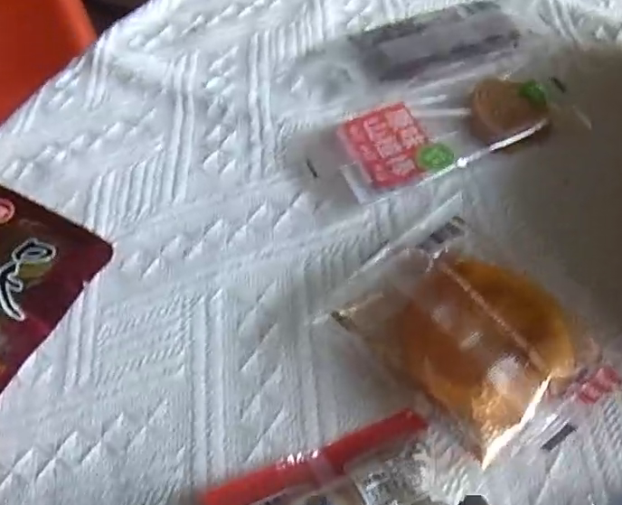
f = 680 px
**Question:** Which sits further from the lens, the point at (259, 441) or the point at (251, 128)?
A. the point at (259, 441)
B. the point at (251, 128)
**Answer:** B.

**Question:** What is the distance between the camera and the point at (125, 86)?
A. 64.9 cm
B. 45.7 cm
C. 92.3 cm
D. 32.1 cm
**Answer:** D.

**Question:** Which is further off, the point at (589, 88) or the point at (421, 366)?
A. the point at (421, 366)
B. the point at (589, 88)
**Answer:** B.

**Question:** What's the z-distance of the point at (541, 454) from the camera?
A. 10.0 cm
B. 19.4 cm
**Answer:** B.

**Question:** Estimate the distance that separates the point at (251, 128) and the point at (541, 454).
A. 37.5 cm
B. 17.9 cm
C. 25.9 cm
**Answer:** B.

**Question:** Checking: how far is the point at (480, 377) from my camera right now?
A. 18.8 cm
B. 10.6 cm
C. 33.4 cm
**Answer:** A.

